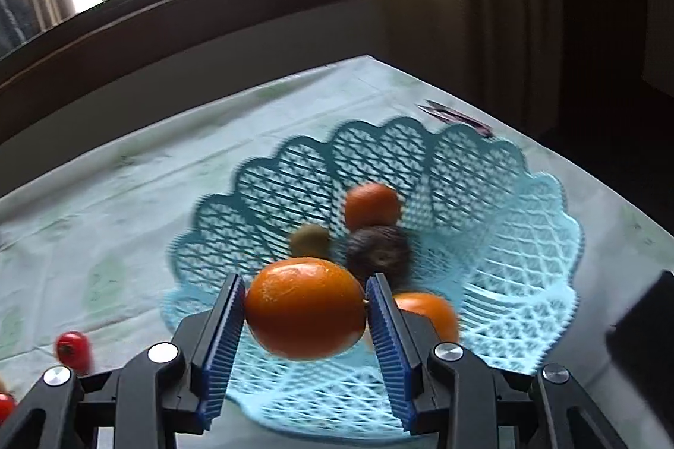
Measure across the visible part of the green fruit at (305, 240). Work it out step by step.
Physical span ≈ 2.6 cm
Edges: (289, 239), (331, 242)
Span in pixels = √((331 − 289)² + (242 − 239)²) = 42 px
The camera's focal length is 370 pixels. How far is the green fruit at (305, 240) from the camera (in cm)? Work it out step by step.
Distance from the camera = focal length × physical span ÷ span in pixels = 370 × 2.6 ÷ 42 = 22.9 cm
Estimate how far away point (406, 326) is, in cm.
8.8
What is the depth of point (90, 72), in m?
0.639
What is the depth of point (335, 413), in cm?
12.9
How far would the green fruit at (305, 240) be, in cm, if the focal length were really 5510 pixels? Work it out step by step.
Distance from the camera = focal length × physical span ÷ span in pixels = 5510 × 2.6 ÷ 42 = 341.1 cm
